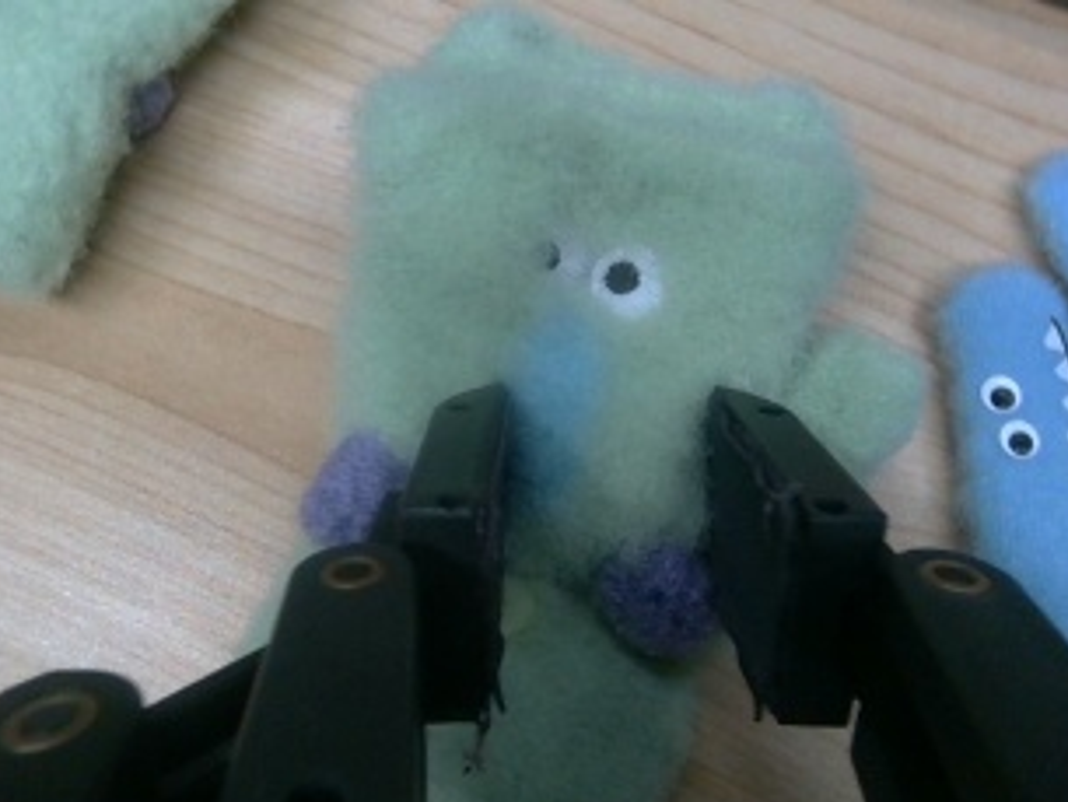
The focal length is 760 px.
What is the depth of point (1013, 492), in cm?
10.6
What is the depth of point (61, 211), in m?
0.113
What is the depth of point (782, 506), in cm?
6.8
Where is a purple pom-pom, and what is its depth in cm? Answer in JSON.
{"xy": [653, 583], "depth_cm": 8.8}
